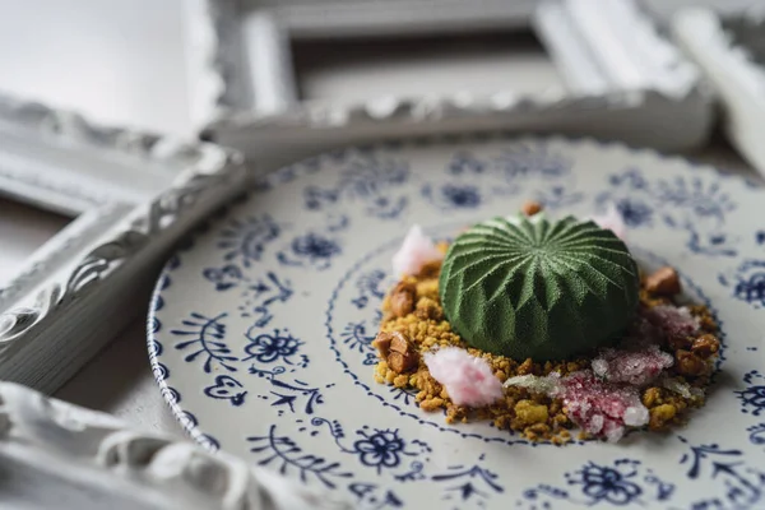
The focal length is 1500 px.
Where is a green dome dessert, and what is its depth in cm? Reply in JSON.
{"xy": [538, 286], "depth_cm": 52.3}
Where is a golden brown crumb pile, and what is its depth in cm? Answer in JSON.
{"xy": [518, 403], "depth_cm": 50.0}
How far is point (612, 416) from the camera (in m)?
0.494
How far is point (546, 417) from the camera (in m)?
0.497
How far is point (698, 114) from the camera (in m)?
0.667
